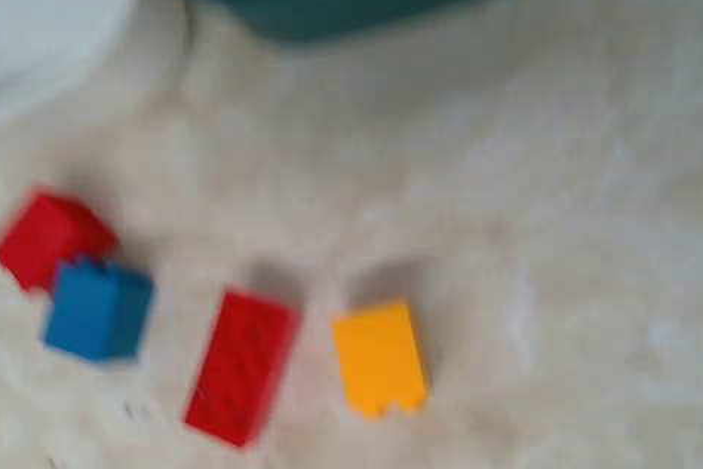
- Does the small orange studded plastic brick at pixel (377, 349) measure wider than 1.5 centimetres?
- yes
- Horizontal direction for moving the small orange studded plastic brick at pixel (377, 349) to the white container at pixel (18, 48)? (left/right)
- left
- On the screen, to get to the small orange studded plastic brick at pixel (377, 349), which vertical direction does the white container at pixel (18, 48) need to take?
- down
